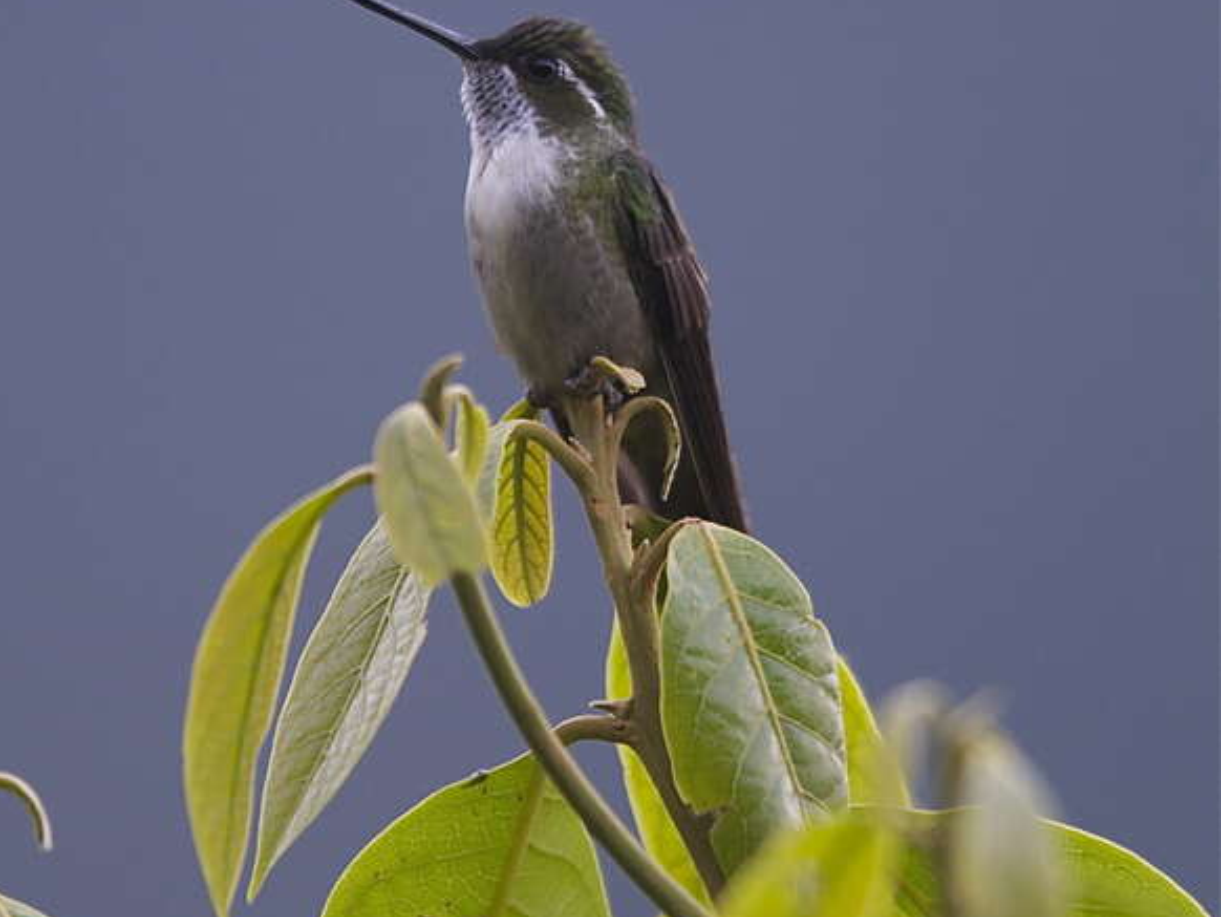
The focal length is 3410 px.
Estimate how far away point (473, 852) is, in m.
0.58
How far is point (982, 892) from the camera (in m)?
0.40
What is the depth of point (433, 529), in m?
0.46
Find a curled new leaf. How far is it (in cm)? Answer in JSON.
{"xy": [244, 685], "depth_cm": 49.0}
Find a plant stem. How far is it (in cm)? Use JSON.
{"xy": [634, 624], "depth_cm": 55.3}
